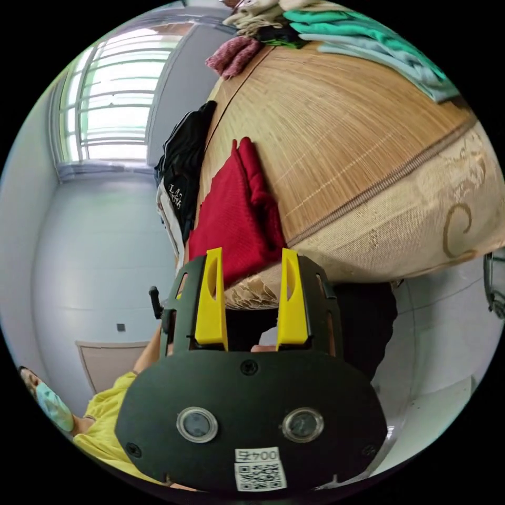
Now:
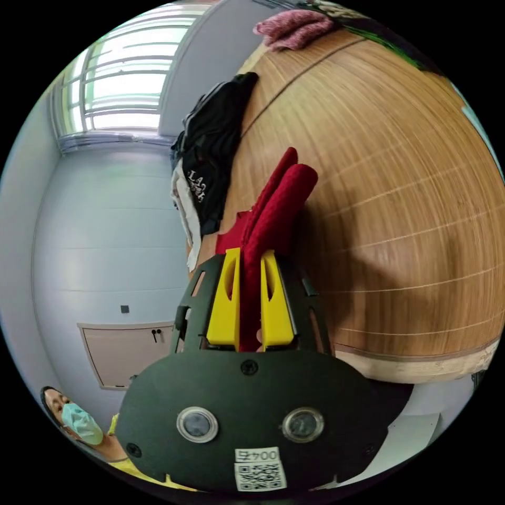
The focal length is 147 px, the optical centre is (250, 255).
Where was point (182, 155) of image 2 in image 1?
[163, 174]
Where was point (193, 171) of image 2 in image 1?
[172, 185]
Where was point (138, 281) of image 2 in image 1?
[132, 300]
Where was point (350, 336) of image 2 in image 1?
hidden
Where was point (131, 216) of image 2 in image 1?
[124, 240]
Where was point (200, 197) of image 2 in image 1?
[178, 204]
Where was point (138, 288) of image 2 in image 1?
[132, 306]
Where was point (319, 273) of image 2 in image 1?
hidden
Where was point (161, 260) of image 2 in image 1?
[154, 279]
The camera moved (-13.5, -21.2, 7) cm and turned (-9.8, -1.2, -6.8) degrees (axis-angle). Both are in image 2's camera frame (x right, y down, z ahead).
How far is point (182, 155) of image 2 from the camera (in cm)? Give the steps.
Match in image 1: (163, 174)
Lens distortion: too large to triangulate
Depth by eye ≈ 67.3 cm
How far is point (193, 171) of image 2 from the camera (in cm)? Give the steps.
Match in image 1: (172, 185)
Lens distortion: too large to triangulate
Depth by eye ≈ 69.3 cm
